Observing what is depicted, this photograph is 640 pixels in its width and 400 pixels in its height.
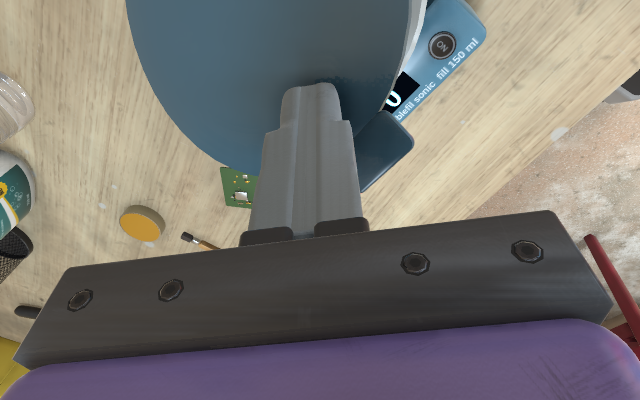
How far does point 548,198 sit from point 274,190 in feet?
5.287

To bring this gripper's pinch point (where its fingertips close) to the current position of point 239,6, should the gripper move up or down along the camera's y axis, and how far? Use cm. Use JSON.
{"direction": "up", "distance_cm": 4.5}

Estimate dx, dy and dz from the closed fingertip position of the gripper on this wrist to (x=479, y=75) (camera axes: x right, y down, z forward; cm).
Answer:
(13.2, -6.8, 15.3)

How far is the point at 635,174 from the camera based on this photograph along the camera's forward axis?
4.342 ft

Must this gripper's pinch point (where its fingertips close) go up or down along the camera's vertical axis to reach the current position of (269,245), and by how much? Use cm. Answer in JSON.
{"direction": "down", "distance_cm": 4.2}

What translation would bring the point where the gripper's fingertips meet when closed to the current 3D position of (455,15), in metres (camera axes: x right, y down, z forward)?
(0.087, -0.082, 0.084)

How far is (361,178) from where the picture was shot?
16.0cm

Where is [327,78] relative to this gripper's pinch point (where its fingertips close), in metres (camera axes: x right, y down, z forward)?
(0.005, -0.014, -0.004)

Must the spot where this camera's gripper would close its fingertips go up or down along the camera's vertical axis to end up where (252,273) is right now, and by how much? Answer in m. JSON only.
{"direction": "down", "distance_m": 0.047}

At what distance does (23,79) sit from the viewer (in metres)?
0.360

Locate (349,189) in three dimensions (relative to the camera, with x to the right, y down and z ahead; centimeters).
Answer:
(0.7, -0.3, 9.3)

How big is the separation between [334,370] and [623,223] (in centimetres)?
185.8

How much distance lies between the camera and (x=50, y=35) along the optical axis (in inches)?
12.88

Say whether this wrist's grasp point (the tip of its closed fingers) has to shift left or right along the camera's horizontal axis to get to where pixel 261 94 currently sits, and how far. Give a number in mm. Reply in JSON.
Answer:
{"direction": "left", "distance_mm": 24}

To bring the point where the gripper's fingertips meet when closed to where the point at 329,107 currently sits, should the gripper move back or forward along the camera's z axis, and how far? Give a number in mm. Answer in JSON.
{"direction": "back", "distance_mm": 25}

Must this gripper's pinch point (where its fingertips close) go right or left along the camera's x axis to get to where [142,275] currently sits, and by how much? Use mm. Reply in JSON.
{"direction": "left", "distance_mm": 32}

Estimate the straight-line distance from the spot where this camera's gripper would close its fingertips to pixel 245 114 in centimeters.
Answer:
3.9

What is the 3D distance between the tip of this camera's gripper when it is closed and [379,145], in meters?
0.028

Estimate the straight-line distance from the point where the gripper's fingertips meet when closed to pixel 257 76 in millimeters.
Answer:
33
